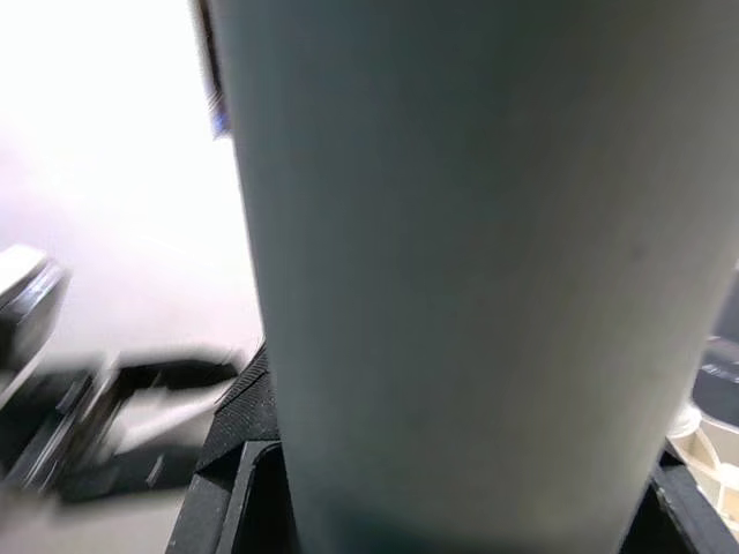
* **the surface at (672, 472) vs the surface at (244, 387) nearer:** the surface at (672, 472)
* **the surface at (519, 95) depth:** 45 millimetres
* **direct distance the surface at (244, 387)–the surface at (188, 511):** 27 millimetres
* **line length the surface at (519, 95) to the surface at (551, 416):** 35 millimetres
